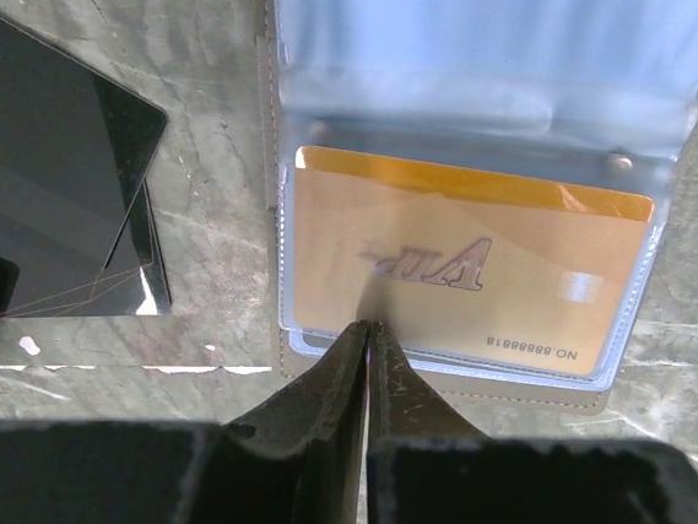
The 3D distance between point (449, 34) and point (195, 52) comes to 0.062 metres.
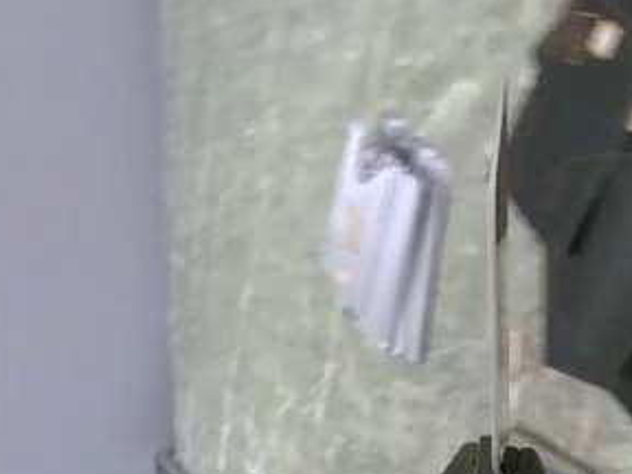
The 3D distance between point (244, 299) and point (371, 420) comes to 0.198 metres.
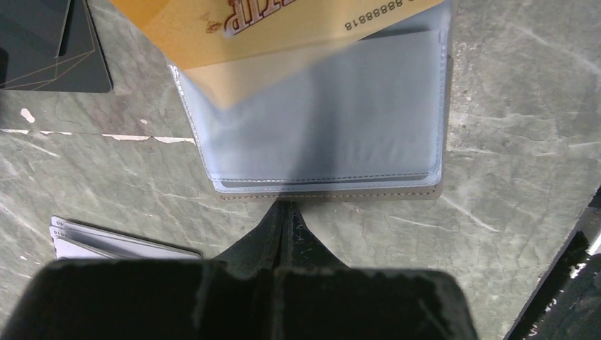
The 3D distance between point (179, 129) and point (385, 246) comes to 0.116 metres.
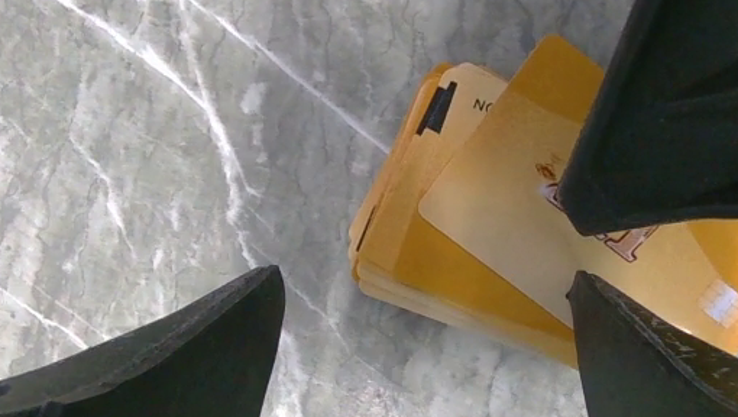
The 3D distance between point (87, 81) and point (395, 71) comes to 0.084 metres.
